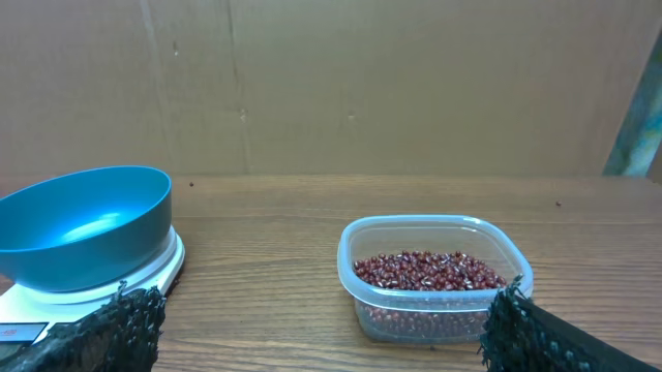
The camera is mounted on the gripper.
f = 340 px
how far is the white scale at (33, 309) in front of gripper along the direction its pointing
15.9 centimetres
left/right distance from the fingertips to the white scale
27.4 centimetres to the left
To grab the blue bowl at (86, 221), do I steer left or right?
left
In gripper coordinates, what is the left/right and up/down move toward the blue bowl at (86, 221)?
28.8 centimetres to the left; 13.3 centimetres down
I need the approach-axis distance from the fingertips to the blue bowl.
26.7 centimetres
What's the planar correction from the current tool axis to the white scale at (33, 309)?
27.4 centimetres to the left; 16.3 centimetres down
